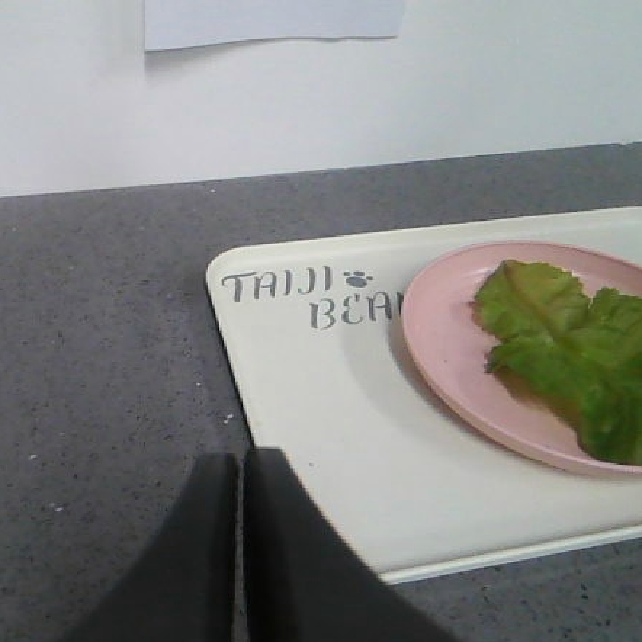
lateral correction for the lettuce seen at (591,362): Right
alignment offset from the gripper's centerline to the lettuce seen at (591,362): Right 21.6 centimetres; down 11.0 centimetres
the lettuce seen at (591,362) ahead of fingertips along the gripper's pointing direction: 28.4 centimetres
